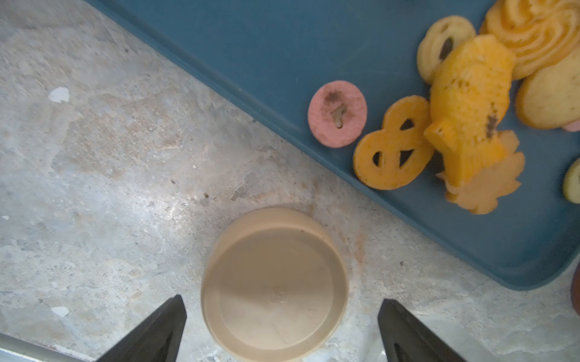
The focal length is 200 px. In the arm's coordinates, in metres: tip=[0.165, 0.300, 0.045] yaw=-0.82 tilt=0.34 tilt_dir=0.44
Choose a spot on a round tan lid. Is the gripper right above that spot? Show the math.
Round tan lid: at (275, 288)
Spot straight below the gripper: (280, 294)
Gap right in the picture ≈ -0.002 m
Gap up in the picture ≈ 0.003 m
Picture right, in the arm's axes = (cos(yaw), sin(yaw)) = (cos(-0.82), sin(-0.82)) = (0.682, -0.731)
Picture up, in the arm's axes = (-sin(yaw), cos(yaw)) = (0.731, 0.682)
Move = gap right * picture right + gap up * picture up = -0.002 * (0.682, -0.731) + 0.003 * (0.731, 0.682) = (0.001, 0.004) m
Target = tip + move = (0.165, 0.300) + (0.001, 0.004) = (0.166, 0.304) m
Distance to move = sqrt(0.001^2 + 0.004^2) = 0.004 m
Lined up (within 0.02 m)? 0.004 < 0.02, so yes
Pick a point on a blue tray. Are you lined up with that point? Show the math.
Blue tray: at (264, 50)
Spot straight below the gripper: (280, 294)
Gap right in the picture ≈ -0.006 m
Gap up in the picture ≈ 0.114 m
Picture right, in the arm's axes = (cos(yaw), sin(yaw)) = (cos(-0.82), sin(-0.82)) = (0.682, -0.731)
Picture up, in the arm's axes = (-sin(yaw), cos(yaw)) = (0.731, 0.682)
Move = gap right * picture right + gap up * picture up = -0.006 * (0.682, -0.731) + 0.114 * (0.731, 0.682) = (0.079, 0.082) m
Target = tip + move = (0.165, 0.300) + (0.079, 0.082) = (0.244, 0.382) m
Distance to move = sqrt(0.079^2 + 0.082^2) = 0.114 m
Lined up (within 0.02 m)? 0.114 >= 0.02, so no
